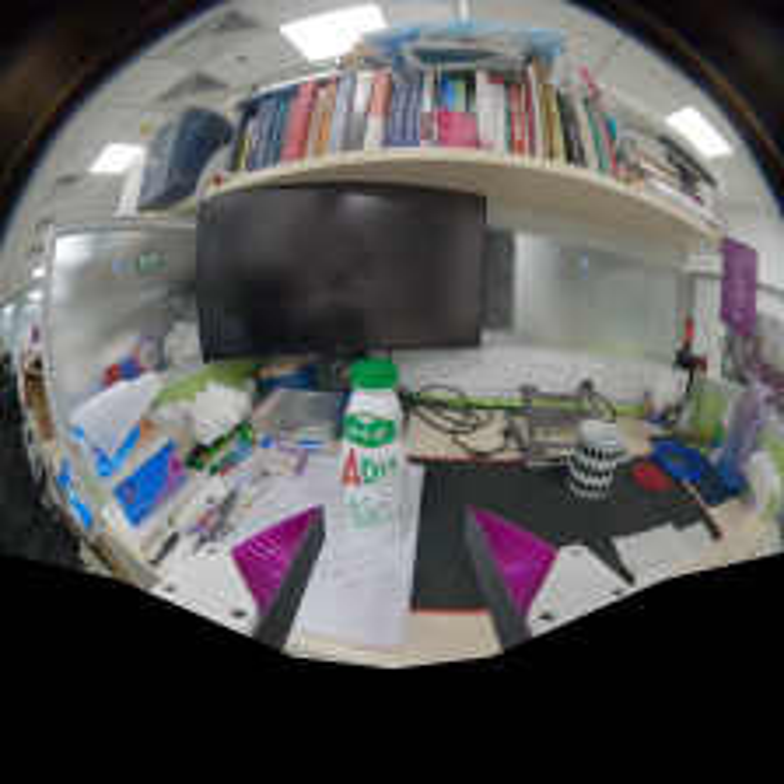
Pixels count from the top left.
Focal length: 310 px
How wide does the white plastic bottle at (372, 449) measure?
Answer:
55 mm.
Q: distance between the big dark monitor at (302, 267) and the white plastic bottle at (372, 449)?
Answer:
380 mm.
